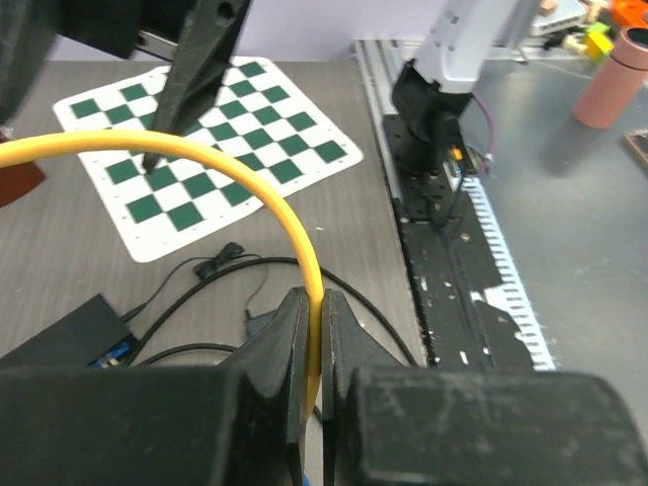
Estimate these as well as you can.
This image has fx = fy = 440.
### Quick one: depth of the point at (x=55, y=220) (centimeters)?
52.9 cm.

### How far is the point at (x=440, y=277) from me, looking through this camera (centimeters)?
52.4 cm.

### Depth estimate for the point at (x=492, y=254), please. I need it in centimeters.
54.5 cm.

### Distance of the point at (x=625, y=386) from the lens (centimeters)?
46.2 cm.

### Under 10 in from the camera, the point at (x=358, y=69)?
No.

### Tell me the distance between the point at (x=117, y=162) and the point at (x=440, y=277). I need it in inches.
17.7 in.

